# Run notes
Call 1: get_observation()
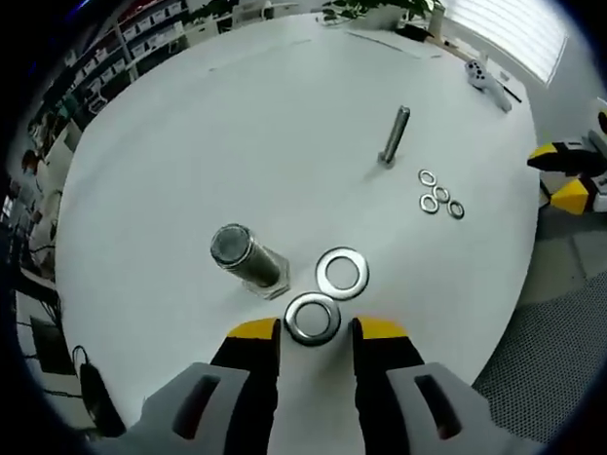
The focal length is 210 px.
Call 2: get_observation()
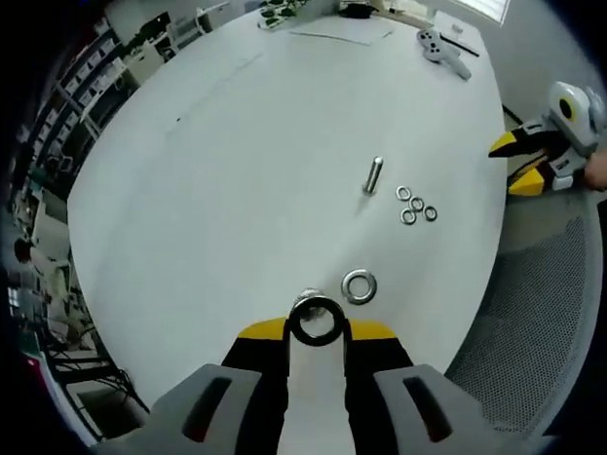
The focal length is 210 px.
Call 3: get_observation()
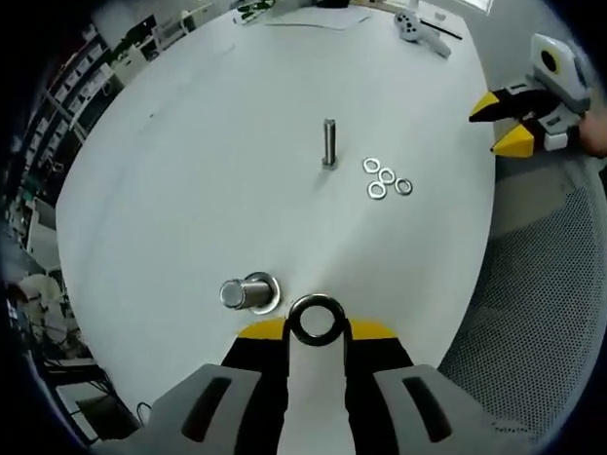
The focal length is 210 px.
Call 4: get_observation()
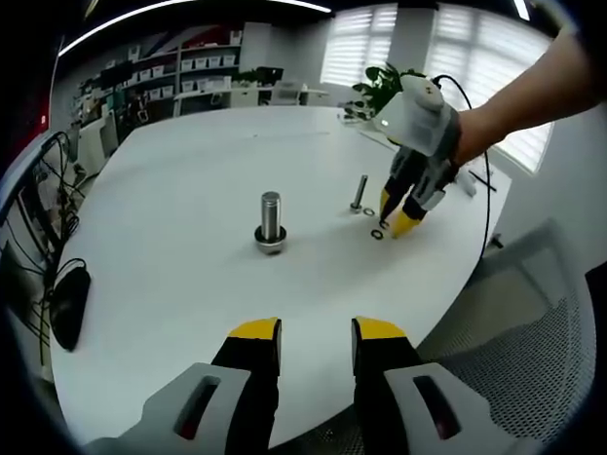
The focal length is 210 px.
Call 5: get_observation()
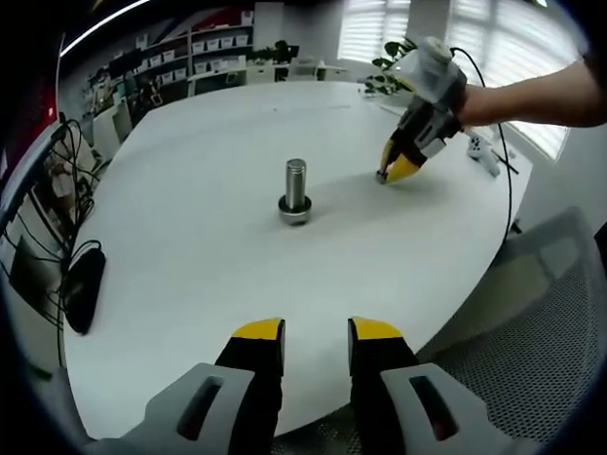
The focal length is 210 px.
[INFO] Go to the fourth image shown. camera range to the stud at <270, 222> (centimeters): 20.8
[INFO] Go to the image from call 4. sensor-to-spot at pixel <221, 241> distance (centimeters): 23.5
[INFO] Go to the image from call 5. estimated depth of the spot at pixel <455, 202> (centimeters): 27.3
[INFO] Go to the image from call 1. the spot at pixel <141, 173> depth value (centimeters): 19.6
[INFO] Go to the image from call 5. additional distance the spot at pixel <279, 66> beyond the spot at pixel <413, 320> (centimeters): 210.8
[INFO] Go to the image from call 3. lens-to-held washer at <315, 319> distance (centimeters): 16.7
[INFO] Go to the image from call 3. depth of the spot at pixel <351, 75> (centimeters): 24.8
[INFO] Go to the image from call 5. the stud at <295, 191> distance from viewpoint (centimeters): 19.9
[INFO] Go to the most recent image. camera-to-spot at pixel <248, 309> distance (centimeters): 15.8
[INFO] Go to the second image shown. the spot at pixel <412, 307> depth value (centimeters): 18.4
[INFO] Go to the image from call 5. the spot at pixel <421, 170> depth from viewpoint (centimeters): 32.9
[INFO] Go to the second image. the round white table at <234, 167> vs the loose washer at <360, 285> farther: round white table
